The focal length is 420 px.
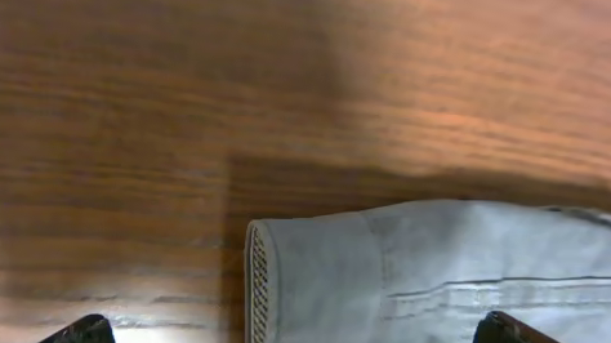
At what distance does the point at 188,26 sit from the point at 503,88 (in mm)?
125

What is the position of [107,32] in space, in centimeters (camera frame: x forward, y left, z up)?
(12.5, 5.9, 4.1)

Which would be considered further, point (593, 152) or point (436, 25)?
point (593, 152)

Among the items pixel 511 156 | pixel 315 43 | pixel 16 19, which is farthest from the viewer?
pixel 511 156

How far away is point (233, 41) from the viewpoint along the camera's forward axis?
13.7 centimetres

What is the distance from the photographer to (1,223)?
117 millimetres

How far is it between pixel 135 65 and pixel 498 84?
13.7 cm

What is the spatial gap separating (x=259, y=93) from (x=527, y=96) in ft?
0.376

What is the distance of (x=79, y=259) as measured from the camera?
4.88 inches

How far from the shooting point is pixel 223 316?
0.139 metres

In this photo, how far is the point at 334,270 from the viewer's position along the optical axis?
0.439 ft

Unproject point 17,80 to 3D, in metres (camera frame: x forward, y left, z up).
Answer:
(0.117, 0.082, 0.026)

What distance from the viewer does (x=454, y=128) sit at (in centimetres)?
16.6

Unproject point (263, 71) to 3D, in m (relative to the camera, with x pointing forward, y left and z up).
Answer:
(0.140, 0.014, 0.033)

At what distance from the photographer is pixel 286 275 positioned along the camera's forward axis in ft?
0.414

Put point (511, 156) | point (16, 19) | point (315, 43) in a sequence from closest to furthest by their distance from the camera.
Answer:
point (16, 19) < point (315, 43) < point (511, 156)

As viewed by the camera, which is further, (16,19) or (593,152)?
(593,152)

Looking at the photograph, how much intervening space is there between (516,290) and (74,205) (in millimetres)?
165

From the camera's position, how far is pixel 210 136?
0.445 ft

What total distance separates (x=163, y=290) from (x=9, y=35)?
8.7 cm

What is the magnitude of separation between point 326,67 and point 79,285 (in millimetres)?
107

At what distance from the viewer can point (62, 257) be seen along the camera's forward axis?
0.401 feet

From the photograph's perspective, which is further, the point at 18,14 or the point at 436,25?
the point at 436,25
